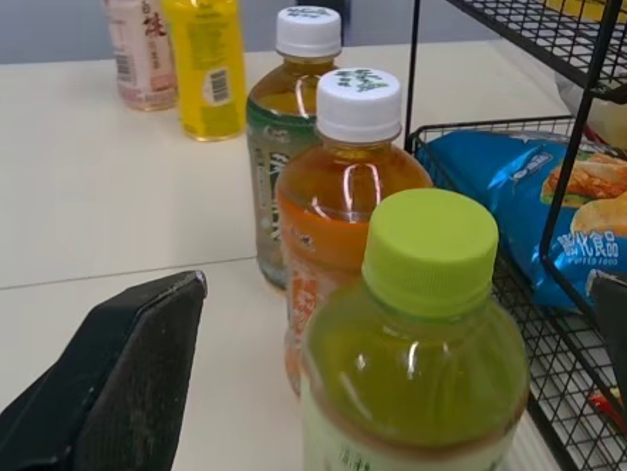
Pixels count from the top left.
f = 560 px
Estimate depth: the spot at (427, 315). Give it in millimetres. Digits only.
121
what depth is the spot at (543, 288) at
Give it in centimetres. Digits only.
22.4
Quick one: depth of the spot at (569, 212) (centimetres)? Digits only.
24.5
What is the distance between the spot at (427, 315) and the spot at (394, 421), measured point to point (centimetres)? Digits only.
2.8
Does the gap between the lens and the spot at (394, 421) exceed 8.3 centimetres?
yes
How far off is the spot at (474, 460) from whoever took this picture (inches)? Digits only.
5.2
